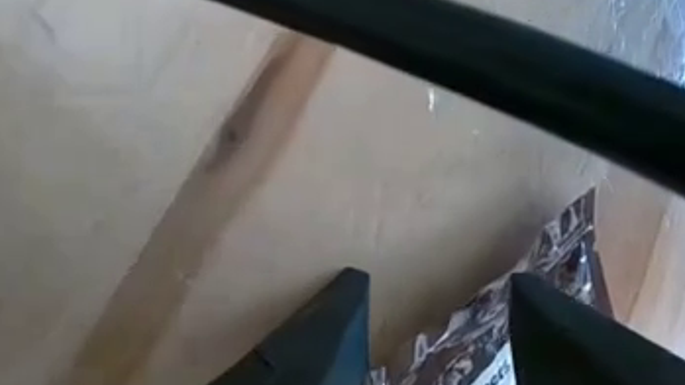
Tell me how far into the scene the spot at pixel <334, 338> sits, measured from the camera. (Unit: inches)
3.1 inches
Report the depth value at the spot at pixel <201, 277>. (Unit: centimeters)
8.7 centimeters
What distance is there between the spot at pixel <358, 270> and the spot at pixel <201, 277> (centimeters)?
2.6 centimeters
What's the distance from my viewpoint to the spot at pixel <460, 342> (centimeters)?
11.2 centimeters
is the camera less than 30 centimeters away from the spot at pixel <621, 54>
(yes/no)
Yes
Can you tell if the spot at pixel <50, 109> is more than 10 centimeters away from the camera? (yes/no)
No
